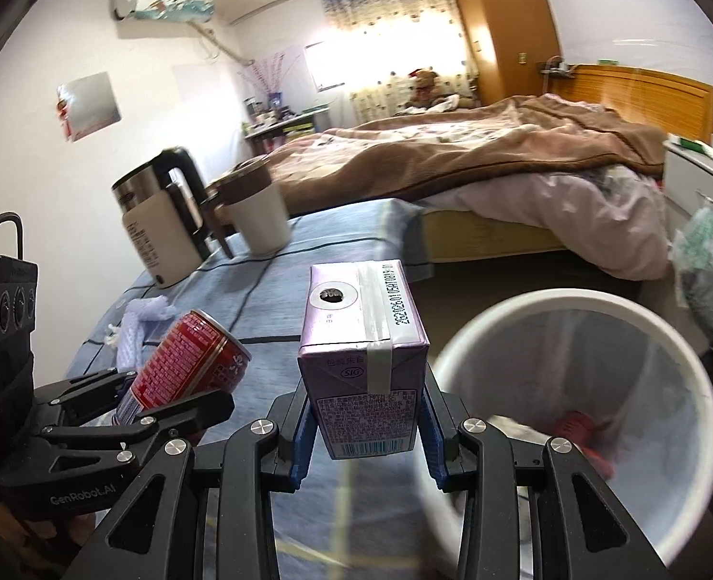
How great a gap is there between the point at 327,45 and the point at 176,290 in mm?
2817

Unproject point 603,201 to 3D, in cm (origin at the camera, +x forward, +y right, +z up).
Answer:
(52.9, 62.6, 23.1)

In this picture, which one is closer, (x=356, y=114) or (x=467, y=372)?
(x=467, y=372)

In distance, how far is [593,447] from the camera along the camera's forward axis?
199mm

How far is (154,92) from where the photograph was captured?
1.276 m

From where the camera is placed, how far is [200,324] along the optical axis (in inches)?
5.41

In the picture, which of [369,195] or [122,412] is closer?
[122,412]

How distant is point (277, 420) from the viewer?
3.20 inches

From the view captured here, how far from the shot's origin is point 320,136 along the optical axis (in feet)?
5.782

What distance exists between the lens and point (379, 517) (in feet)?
0.409

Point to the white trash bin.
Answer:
[674, 359]

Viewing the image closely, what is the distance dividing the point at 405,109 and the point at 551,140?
1.982 metres

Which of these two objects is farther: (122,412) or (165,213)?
(165,213)

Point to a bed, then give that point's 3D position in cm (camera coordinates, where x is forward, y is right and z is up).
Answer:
(462,152), at (65.3, 26.5, 34.9)

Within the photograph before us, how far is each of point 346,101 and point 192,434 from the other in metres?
2.952

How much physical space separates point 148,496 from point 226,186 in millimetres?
382

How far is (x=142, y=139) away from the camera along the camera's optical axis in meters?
1.271

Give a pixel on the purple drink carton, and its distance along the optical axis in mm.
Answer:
(364,353), 76 mm

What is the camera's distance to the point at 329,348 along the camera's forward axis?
0.252ft

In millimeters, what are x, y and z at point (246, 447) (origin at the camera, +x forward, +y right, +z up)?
(67, -30, -42)
